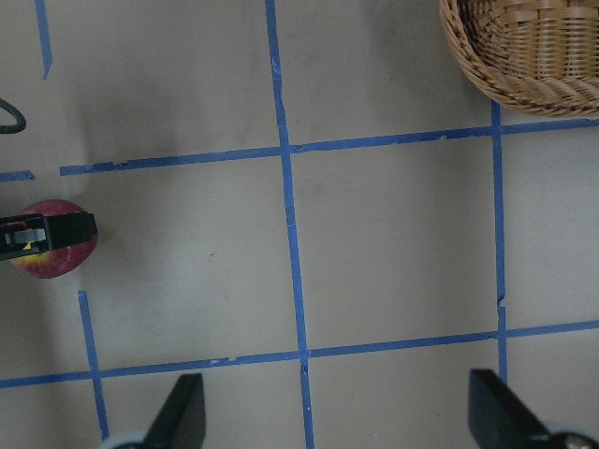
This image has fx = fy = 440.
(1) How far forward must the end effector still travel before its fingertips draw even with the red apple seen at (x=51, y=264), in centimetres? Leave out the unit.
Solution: 26.2
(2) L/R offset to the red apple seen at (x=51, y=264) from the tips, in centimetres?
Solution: 25.6 left
